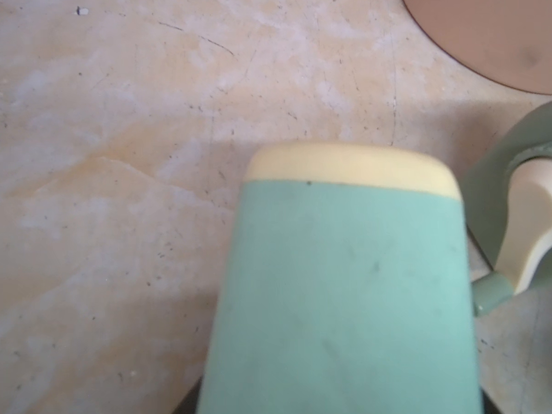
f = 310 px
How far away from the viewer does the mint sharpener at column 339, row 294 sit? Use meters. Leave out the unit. 0.064
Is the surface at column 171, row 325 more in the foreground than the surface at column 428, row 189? No.
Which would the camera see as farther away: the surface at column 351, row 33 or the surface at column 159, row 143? surface at column 351, row 33
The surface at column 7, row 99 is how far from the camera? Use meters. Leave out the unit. 0.172
